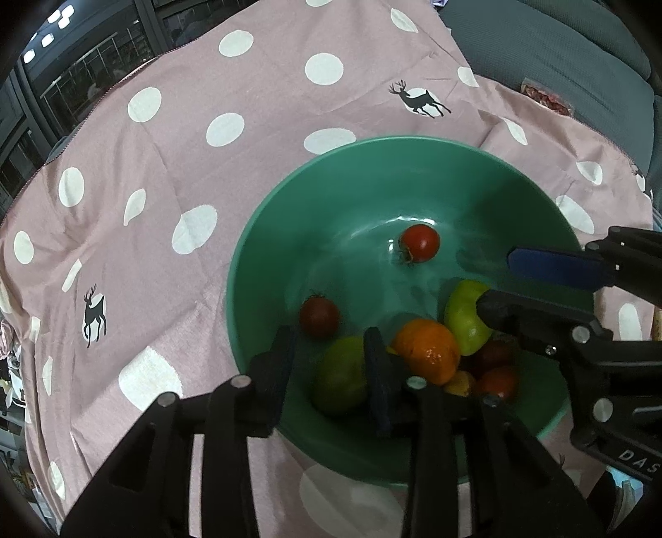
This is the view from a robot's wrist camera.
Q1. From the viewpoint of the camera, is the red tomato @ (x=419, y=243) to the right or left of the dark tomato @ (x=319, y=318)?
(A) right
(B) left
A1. (A)

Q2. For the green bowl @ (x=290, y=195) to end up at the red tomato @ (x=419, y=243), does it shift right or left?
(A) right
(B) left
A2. (A)

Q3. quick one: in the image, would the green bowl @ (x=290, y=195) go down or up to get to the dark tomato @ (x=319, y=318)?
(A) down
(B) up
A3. (A)

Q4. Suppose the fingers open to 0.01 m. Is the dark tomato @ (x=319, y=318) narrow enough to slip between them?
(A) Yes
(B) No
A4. (B)

